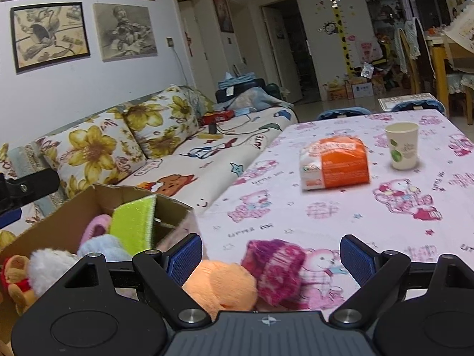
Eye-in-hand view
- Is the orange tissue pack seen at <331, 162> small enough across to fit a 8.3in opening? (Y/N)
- Y
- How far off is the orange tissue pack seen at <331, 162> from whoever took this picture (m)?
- 0.397m
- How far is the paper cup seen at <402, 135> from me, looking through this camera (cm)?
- 37.8cm
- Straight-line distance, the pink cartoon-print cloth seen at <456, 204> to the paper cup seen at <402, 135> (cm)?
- 14.4cm
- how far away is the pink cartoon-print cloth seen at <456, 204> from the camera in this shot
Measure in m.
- 0.281m
